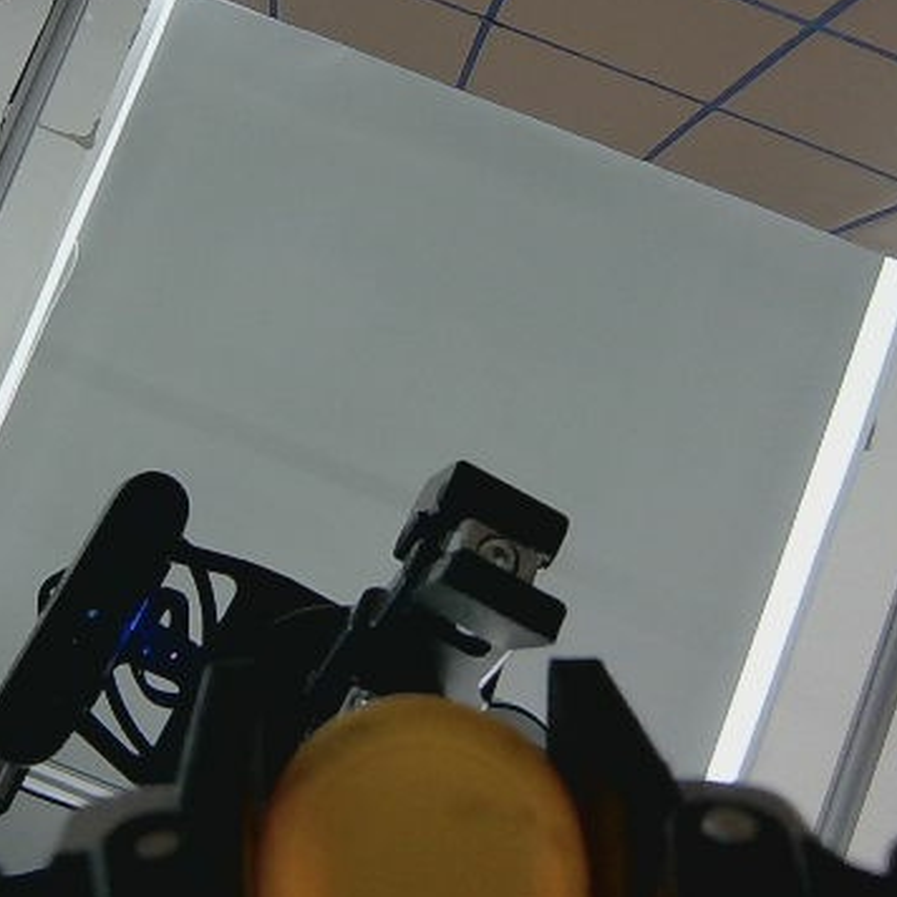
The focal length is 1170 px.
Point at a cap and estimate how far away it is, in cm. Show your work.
Position in the image: (422, 812)
Opposite edges: (273, 803), (570, 803)
Size in the image = 570 − 273 = 297 px
Real size ≈ 3.4 cm
Depth = focal length × real size ÷ size in the image = 1170 × 3.4 ÷ 297 = 13.4 cm
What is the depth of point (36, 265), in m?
2.52
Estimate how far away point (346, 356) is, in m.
2.47
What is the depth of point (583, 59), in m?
1.19
